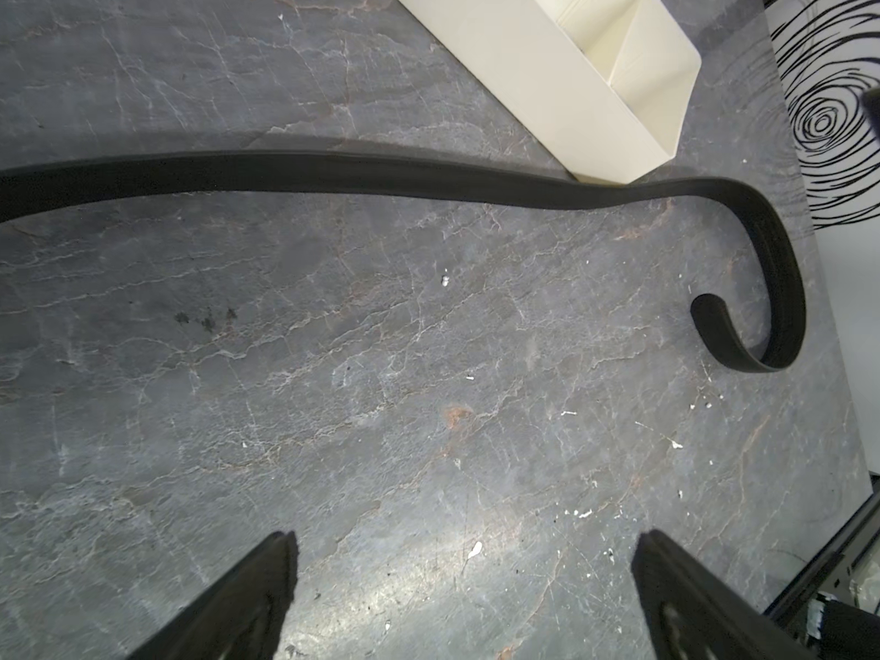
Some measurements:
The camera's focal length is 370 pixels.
Operator: Required end-effector translation to the wide black belt? No need to be exact.
Robot: 149 mm left, 70 mm up, 134 mm forward
